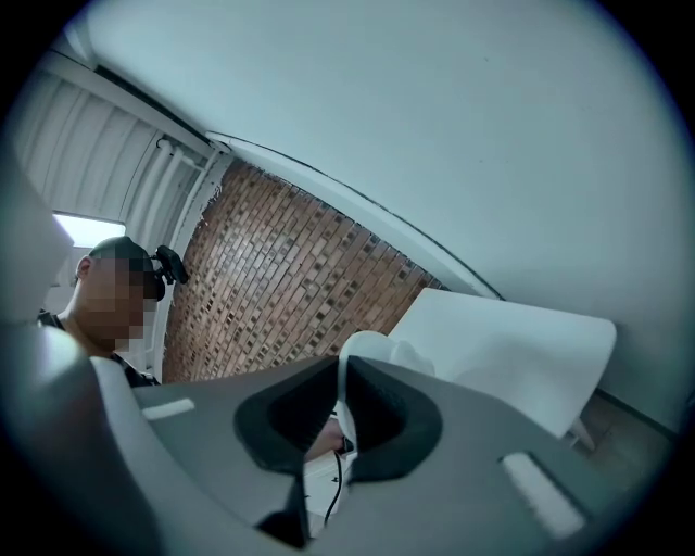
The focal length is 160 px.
farther from lens, the spot at [393, 326] or the spot at [390, 125]:
spot at [393, 326]
farther from lens, the spot at [379, 288] or the spot at [238, 212]:
spot at [238, 212]
the spot at [350, 330] distance from lens (metres):
0.934
camera-to-spot at [223, 243] distance (metres):
1.073
depth at the spot at [317, 324] (metres):
0.965
